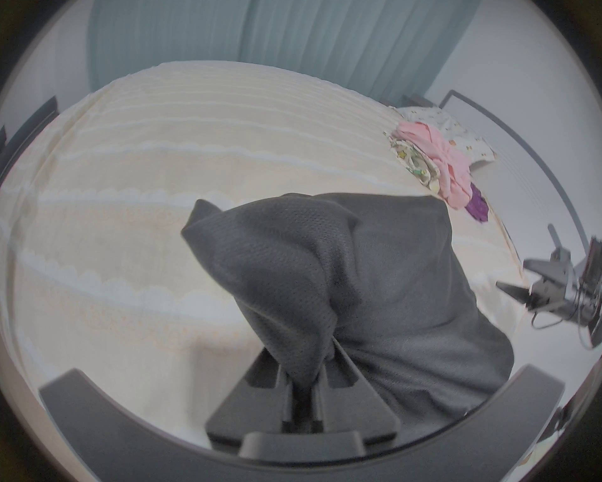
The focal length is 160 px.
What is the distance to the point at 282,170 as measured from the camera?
0.16 metres

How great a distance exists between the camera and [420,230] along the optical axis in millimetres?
193

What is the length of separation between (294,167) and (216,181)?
8.0 centimetres

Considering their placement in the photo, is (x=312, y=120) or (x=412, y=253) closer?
(x=412, y=253)

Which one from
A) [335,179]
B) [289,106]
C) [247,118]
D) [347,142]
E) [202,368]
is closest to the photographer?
[202,368]

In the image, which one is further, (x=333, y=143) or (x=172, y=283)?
(x=333, y=143)

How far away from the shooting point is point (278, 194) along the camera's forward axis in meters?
0.14

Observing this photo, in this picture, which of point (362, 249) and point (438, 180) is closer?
point (362, 249)

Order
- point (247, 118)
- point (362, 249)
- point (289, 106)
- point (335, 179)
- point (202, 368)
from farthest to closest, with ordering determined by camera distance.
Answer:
point (289, 106)
point (247, 118)
point (335, 179)
point (362, 249)
point (202, 368)

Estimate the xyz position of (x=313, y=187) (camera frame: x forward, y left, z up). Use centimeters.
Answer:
(15.9, -1.3, 5.4)

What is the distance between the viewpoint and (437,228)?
0.703 feet

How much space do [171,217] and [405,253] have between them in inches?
8.73

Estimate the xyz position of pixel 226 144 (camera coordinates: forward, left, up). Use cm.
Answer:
(15.6, 8.3, 10.7)

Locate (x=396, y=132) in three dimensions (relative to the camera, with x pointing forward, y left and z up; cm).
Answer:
(33.6, -24.7, 27.9)

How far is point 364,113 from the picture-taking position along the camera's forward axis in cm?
44.2

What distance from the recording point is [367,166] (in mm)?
221

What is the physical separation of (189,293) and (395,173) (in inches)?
12.55

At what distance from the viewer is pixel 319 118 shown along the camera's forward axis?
276 mm

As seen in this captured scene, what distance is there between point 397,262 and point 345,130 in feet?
0.89

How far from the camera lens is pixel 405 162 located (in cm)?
28.7

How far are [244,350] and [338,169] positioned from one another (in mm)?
203

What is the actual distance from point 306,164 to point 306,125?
0.12m

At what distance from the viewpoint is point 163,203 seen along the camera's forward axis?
0.10m
